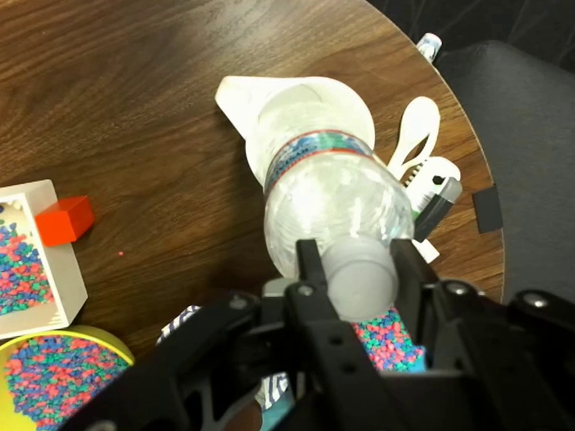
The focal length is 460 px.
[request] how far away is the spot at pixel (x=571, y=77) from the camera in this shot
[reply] 1.227 metres
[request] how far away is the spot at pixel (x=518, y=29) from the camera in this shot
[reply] 1.564 metres
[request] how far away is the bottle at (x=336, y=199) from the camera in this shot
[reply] 0.187 metres
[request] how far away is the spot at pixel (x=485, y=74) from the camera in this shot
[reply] 1.199 metres
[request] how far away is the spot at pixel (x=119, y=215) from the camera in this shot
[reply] 0.471 metres
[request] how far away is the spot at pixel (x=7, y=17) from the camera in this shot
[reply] 0.408 metres
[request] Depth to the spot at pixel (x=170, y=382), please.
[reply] 0.091 metres
